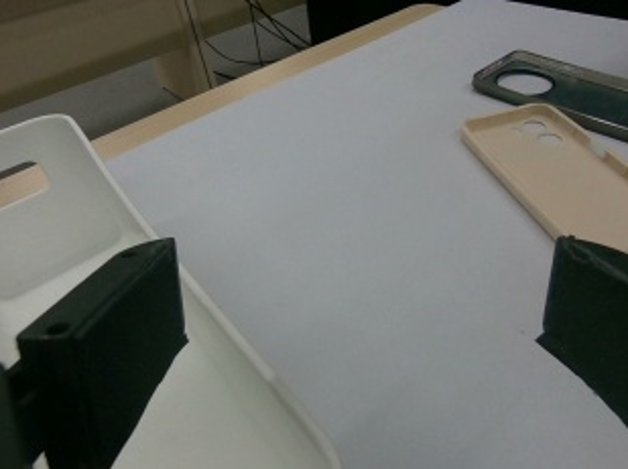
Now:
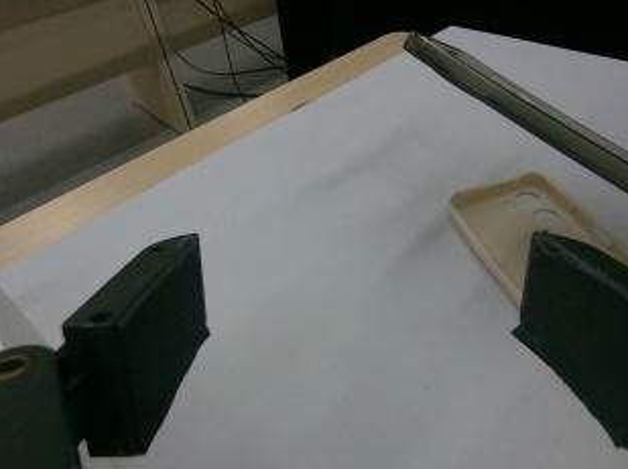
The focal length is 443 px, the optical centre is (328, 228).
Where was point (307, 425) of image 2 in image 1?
[333, 279]
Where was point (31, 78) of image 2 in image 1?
[71, 56]
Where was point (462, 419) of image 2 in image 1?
[464, 275]
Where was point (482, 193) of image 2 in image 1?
[492, 120]
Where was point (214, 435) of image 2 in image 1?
[255, 285]
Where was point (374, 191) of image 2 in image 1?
[395, 121]
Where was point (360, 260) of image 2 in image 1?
[381, 169]
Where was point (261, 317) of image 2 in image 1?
[294, 208]
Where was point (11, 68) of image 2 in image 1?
[54, 46]
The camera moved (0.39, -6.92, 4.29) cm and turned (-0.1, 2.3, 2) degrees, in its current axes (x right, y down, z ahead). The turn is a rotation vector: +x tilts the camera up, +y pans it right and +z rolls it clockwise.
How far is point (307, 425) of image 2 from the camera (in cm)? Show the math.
Match in image 1: (333, 279)
Lens distortion: small
With the camera's turn undone = (333, 279) rotated by (0.1, -2.3, -2) degrees = (317, 278)
Shift in y = 278 − 425 = -147 px
Pixels from centre = 278 − 228 = 50 px
Depth = (focal length × move down − pixels from centre × move ahead) / shift = (443 × (-6.92) − 50 × 4.29) / (-147) = (-3065.56 − 214.5) / (-147) = -3280.06 / (-147) = 22.3 cm
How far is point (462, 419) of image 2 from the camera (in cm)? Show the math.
Match in image 1: (464, 275)
Lens distortion: small
With the camera's turn undone = (464, 275) rotated by (0.1, -2.3, -2) degrees = (446, 269)
Shift in y = 269 − 419 = -150 px
Pixels from centre = 269 − 228 = 41 px
Depth = (focal length × move down − pixels from centre × move ahead) / shift = (443 × (-6.92) − 41 × 4.29) / (-150) = (-3065.56 − 175.89) / (-150) = -3241.45 / (-150) = 21.6 cm
